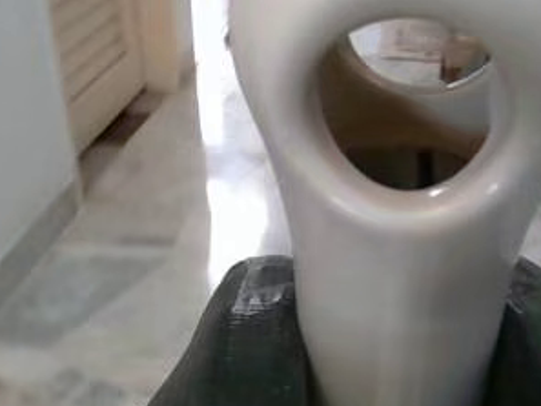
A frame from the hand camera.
range to the spot at (x=368, y=315):
6.6 centimetres
the spot at (x=472, y=299) camera range:
6.6 centimetres
camera depth of the spot at (x=339, y=315):
6.8 centimetres
